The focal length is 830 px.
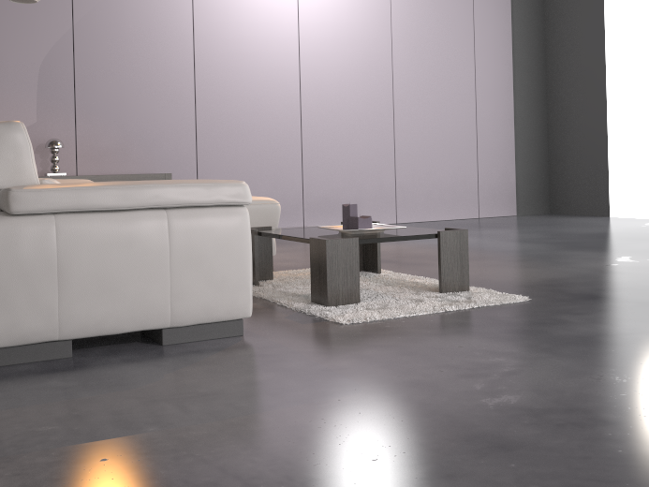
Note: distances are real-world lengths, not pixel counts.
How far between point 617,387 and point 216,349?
4.01 feet

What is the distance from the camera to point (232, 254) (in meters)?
2.81

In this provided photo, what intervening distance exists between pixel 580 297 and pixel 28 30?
4872 mm

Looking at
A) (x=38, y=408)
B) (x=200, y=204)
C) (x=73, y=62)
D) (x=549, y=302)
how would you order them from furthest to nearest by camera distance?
(x=73, y=62) → (x=549, y=302) → (x=200, y=204) → (x=38, y=408)

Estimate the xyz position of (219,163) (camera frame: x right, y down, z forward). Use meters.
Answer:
(-0.91, -0.70, 7.21)

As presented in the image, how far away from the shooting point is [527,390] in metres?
2.10

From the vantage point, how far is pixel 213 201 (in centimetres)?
277

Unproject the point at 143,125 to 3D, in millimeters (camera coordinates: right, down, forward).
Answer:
(-1506, -980, 6891)

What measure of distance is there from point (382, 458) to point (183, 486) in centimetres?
38

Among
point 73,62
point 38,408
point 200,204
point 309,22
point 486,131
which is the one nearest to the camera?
point 38,408

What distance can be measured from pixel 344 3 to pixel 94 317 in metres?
5.68

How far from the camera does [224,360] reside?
254 centimetres

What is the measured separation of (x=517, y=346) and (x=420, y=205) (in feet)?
18.6

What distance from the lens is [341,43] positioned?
7667mm

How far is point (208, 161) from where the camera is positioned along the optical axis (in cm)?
717

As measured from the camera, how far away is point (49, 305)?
2.56 m

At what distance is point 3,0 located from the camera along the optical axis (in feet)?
20.7

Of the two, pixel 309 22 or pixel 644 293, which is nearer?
pixel 644 293

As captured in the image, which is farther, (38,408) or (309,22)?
(309,22)

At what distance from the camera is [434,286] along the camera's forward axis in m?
3.81

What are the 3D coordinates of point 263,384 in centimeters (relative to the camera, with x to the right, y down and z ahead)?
(-16, 37, 224)

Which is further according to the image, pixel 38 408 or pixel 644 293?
pixel 644 293

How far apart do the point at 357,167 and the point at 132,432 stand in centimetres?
611
